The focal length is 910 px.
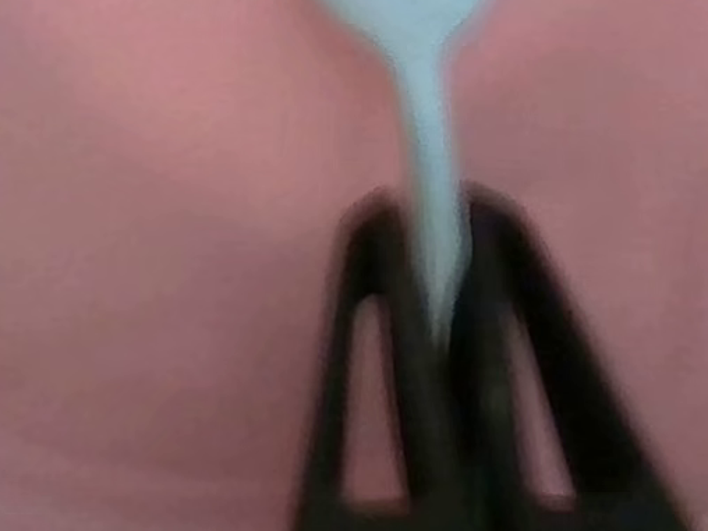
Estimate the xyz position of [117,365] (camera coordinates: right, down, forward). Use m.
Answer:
(-0.034, 0.014, 0.133)

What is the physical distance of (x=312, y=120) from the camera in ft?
0.446

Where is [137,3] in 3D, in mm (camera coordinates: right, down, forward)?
(-31, -38, 132)

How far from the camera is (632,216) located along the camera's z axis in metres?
0.145

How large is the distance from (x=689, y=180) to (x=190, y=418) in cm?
8.6

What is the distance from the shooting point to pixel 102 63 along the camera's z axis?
13.2cm

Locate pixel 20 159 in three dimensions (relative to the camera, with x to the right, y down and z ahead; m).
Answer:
(-0.048, -0.015, 0.131)

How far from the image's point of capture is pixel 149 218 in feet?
0.438

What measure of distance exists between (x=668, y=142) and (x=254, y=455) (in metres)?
0.081

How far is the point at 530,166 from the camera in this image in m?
0.144

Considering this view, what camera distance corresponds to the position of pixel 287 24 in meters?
0.135

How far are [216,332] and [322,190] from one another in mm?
26

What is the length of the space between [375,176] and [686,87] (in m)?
0.053

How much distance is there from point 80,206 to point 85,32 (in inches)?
0.99

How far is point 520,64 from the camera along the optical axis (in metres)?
0.144

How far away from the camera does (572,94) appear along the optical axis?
0.474 feet

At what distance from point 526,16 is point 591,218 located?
0.109 feet

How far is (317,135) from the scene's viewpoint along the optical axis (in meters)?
0.136
